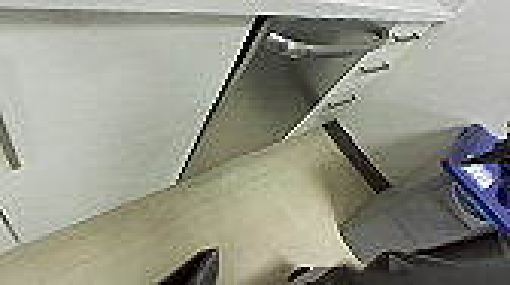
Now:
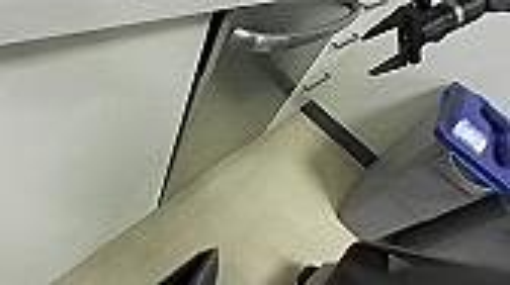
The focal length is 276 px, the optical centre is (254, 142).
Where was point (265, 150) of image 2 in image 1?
[282, 156]
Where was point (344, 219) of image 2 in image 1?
[346, 235]
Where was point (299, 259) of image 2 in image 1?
[293, 259]
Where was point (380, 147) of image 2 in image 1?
[394, 175]
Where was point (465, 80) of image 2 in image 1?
[486, 123]
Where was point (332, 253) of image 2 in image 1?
[326, 261]
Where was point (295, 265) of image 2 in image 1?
[290, 264]
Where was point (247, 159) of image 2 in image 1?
[264, 160]
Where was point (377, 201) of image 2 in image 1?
[379, 222]
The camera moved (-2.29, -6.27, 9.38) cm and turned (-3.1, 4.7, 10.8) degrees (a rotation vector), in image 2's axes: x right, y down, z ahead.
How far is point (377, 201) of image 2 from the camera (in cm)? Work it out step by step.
In image 1: (379, 222)
Lens distortion: small
Without the rotation = (379, 222) rotated by (3.1, -4.7, -10.8) degrees = (362, 182)
Disparity in y = 182 - 201 = -19 px
Pixels from centre = 182 - 142 = 40 px
Depth = (focal length * move down - pixels from centre * move ahead) / disparity = (276 * (-6.27) - 40 * 9.38) / (-19) = (-1730.52 - 375.2) / (-19) = -2105.72 / (-19) = 110.8 cm
